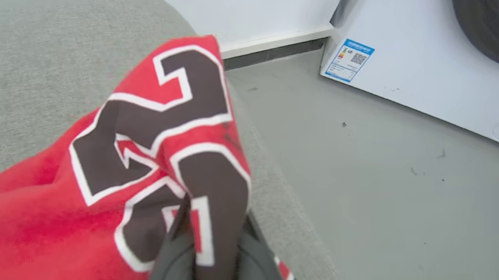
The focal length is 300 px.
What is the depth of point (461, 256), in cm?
60.8
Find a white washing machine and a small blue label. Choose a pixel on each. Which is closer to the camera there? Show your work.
White washing machine: at (467, 39), depth ~ 59.5 cm
Small blue label: at (353, 53), depth ~ 71.2 cm
Comparison: 59.5 < 71.2
Closer to the camera: white washing machine
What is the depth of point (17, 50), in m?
0.251
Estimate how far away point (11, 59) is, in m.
0.243
